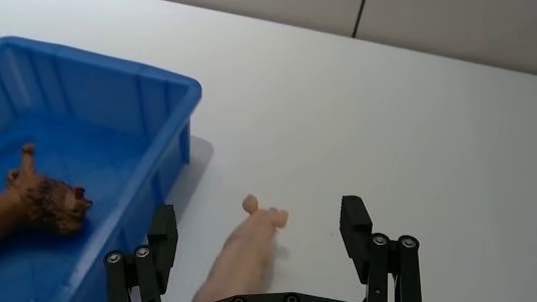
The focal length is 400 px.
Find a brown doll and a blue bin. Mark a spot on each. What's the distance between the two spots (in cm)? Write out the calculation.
Brown doll: at (242, 262), depth ~ 22.0 cm
Blue bin: at (104, 119), depth ~ 34.6 cm
Difference in the image plane ~ 14.5 cm
Depth difference = 34.6 - 22.0 = 12.6 cm
Distance = sqrt(difference in the image plane**2 + depth difference**2) = sqrt(14.5**2 + 12.6**2) = 19.2 cm
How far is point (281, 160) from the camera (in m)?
0.344
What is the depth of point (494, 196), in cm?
33.2
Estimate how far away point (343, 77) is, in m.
0.441
